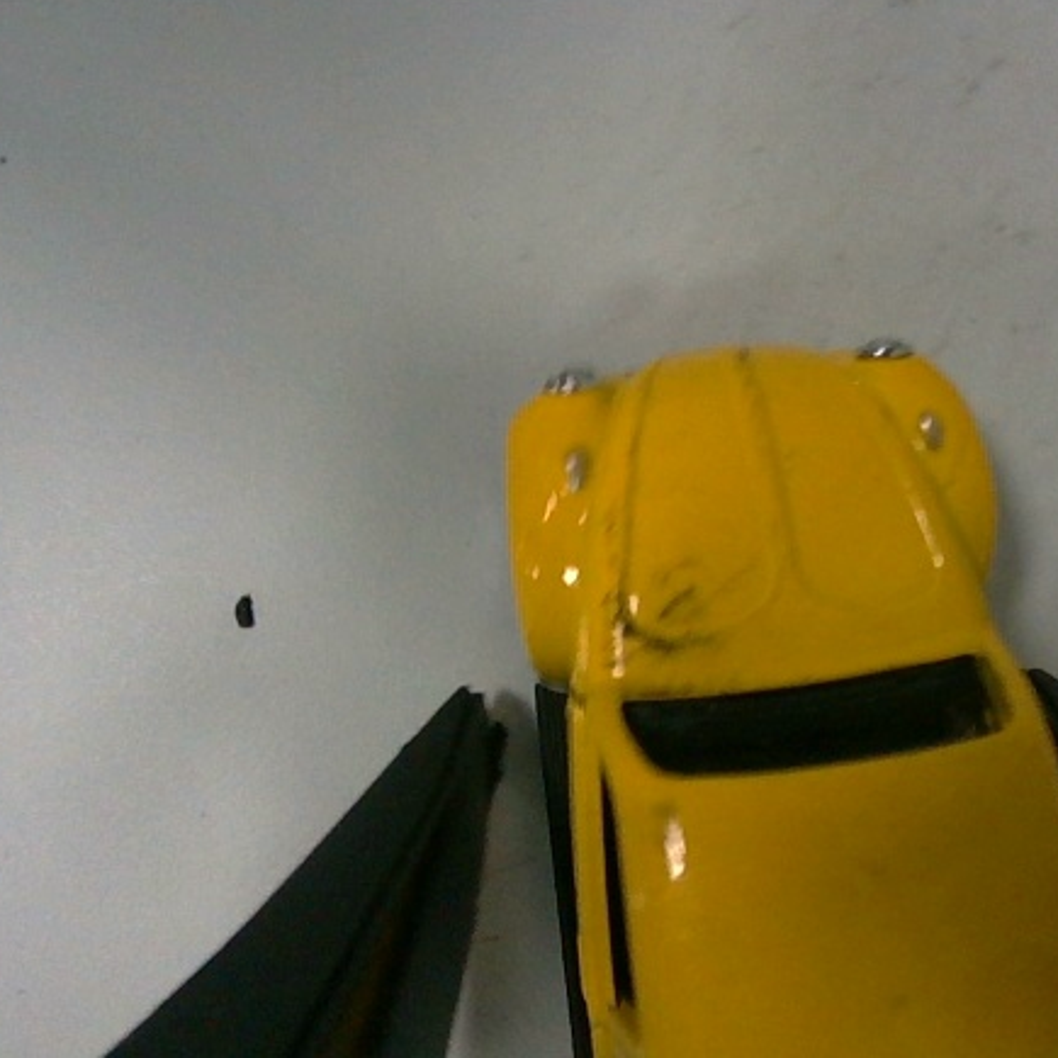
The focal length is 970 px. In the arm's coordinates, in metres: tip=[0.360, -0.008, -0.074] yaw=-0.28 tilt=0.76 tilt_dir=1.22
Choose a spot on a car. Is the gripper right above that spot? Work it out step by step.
Car: pixel (784, 696)
Where the gripper would land: (701, 703)
Error right in the picture ~ 0.004 m
Error up in the picture ~ 0.001 m
Picture right, in the arm's axes = (cos(yaw), sin(yaw)) = (cos(-0.28), sin(-0.28)) = (0.961, -0.276)
Picture up, in the arm's axes = (-sin(yaw), cos(yaw)) = (0.276, 0.961)
Move = error right * picture right + error up * picture up = 0.004 * (0.961, -0.276) + 0.001 * (0.276, 0.961) = (0.004, 0.000) m
Target = tip + move = (0.360, -0.008) + (0.004, 0.000) = (0.364, -0.008) m
Distance to move = sqrt(0.004**2 + 0.000**2) = 0.004 m
Lined up (within 0.02 m)? 0.004 < 0.02, so yes
